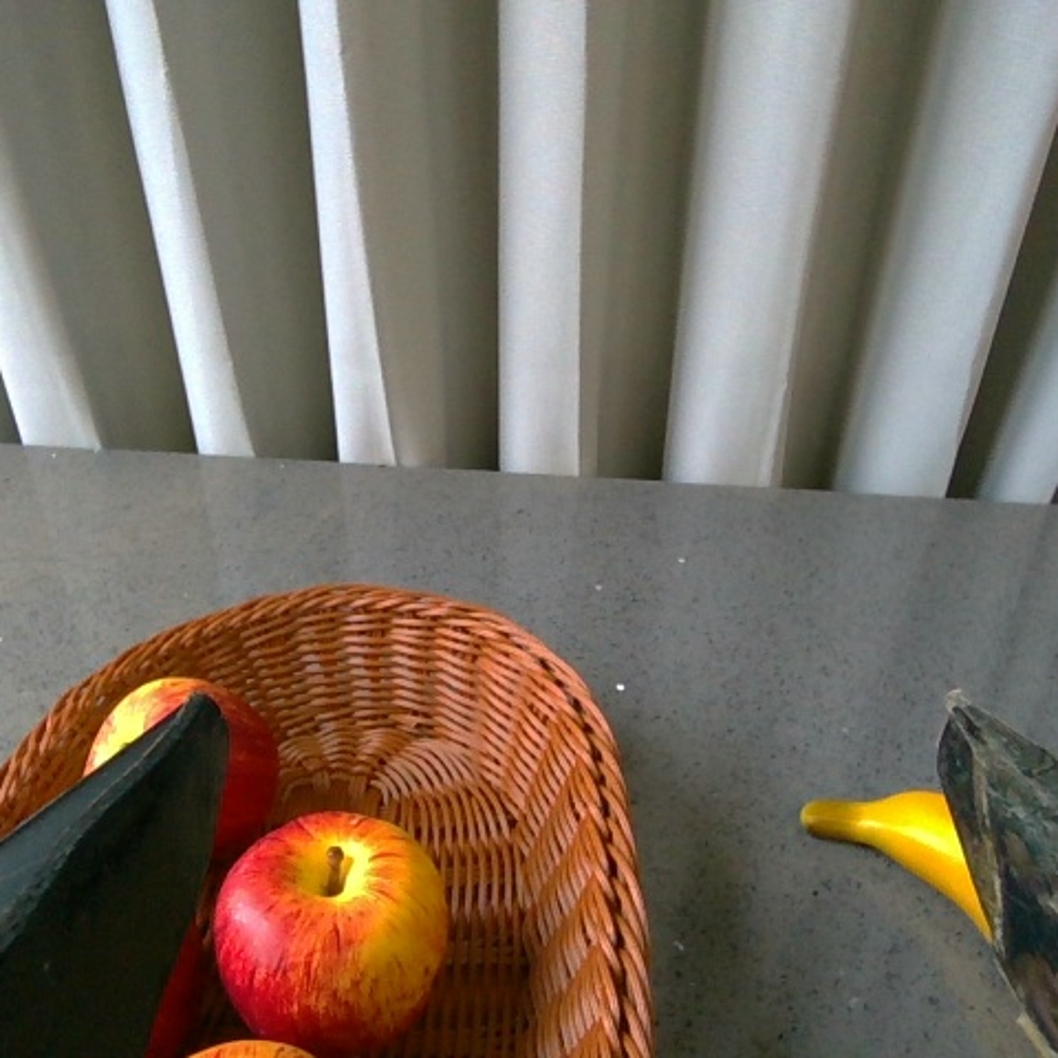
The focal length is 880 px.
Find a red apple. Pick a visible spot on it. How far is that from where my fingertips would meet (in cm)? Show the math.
Where the fingertips would meet: at (570, 728), depth ≈ 10.2 cm
Red apple: at (331, 909), depth ≈ 26.1 cm
Forward = object depth − fingertip depth = 26.1 − 10.2 = 15.9 cm
Right of the fingertips ≈ -5.7 cm
Down from the fingertips ≈ 8.8 cm
Straight-line distance = √(forward² + right² + down²) = √(15.9² + (-5.7)² + 8.8²) = 19.0 cm
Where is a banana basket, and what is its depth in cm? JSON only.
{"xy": [419, 710], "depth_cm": 42.2}
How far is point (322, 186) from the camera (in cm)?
57.4
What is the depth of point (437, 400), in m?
0.678
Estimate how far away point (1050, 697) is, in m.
0.470
